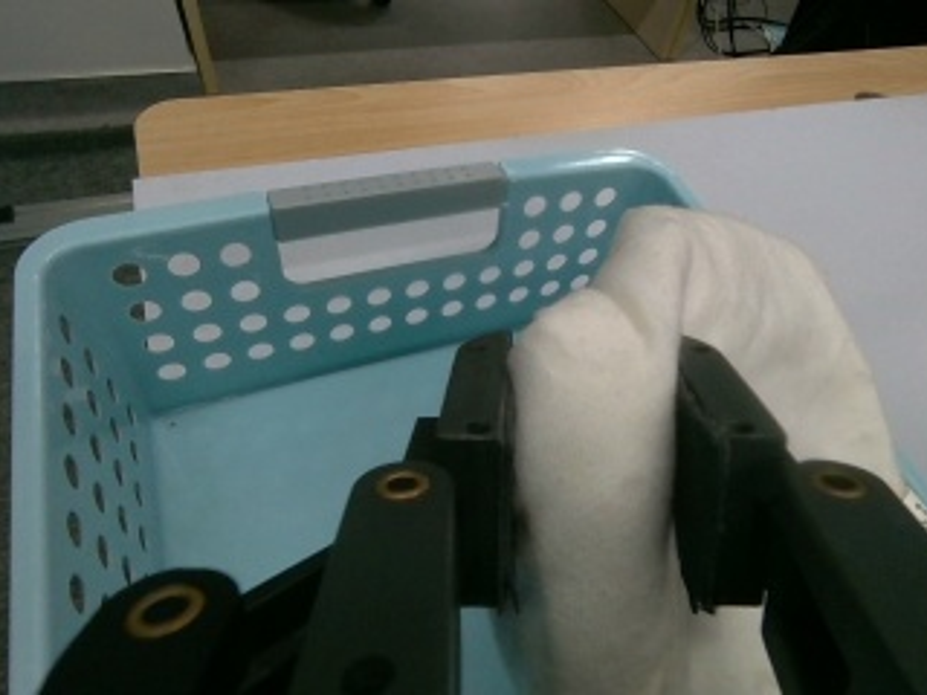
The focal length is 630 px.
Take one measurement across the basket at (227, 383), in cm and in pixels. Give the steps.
Physical size ≈ 21.8 cm
Edge pixels: (12, 475), (660, 165)
Size in pixels = √((660 - 12)² + (475 - 165)²) = 718 px
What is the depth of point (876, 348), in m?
0.321
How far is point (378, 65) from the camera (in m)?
1.461
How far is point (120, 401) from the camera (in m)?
0.200
